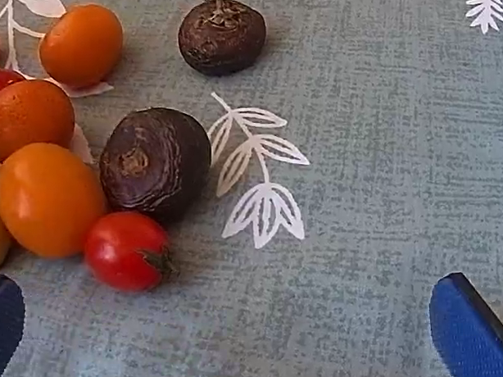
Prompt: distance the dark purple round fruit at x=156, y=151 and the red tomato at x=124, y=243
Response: Around 3.4 cm.

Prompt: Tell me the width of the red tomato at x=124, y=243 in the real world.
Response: Looks like 2.7 cm.

